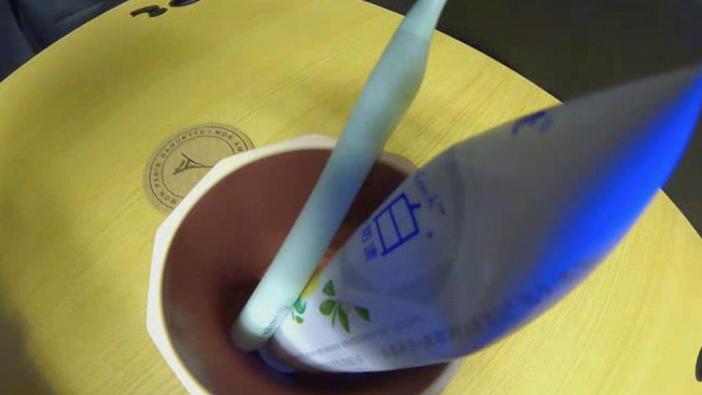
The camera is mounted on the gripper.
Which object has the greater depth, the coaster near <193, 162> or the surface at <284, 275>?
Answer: the coaster near <193, 162>
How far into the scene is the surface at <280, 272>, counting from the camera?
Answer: 80 mm
